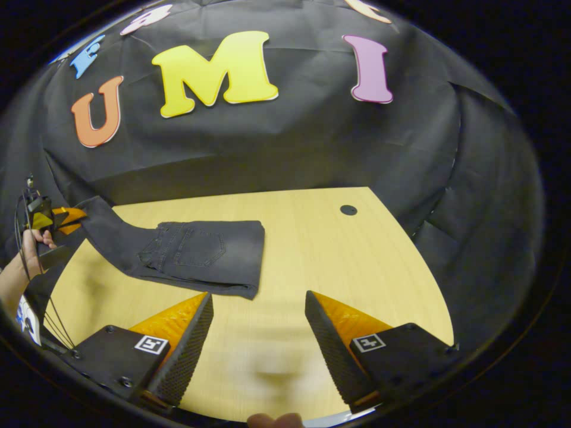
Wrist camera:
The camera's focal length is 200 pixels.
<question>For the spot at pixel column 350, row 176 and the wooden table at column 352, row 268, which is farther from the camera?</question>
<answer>the spot at pixel column 350, row 176</answer>
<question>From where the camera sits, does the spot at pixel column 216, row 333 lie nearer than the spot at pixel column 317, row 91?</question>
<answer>yes</answer>
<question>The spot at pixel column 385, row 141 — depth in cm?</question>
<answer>56.5 cm</answer>
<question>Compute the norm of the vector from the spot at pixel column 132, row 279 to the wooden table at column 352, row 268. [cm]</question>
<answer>54.0 cm</answer>
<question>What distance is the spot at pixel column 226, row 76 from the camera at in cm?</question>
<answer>38.3 cm</answer>
